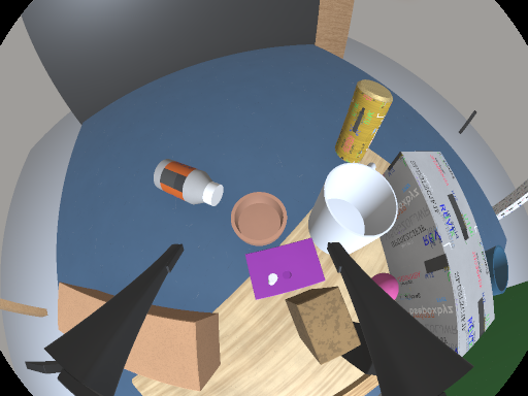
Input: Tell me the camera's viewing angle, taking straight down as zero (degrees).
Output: Approx. 28°.
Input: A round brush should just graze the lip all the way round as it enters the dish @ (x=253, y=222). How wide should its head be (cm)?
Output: Approx. 6.0 cm.
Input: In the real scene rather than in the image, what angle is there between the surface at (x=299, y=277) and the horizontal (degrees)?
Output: Approx. 0°.
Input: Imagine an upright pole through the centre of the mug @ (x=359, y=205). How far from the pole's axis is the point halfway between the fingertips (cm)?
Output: Approx. 11.8 cm.
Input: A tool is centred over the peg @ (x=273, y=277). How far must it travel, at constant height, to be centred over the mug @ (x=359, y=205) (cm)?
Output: Approx. 11.5 cm.
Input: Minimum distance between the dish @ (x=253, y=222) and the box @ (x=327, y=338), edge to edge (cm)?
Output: Approx. 6.9 cm.
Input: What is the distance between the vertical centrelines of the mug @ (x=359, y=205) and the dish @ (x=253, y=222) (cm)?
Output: Approx. 10.6 cm.
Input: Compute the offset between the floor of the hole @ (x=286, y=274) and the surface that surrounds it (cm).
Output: Approx. 0.8 cm.
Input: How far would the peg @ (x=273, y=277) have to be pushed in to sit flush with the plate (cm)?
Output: Approx. 7.0 cm.
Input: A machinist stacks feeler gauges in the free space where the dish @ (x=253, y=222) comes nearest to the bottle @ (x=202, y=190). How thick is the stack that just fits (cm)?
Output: Approx. 2.7 cm.
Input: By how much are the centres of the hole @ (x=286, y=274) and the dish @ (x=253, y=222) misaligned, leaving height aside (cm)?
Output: Approx. 7.7 cm.
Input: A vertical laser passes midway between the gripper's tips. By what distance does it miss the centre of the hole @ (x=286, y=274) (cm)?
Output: Approx. 3.1 cm.
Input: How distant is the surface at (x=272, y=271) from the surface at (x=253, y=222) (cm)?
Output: Approx. 7.0 cm.
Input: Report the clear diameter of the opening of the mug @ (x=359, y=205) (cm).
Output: Approx. 8.1 cm.
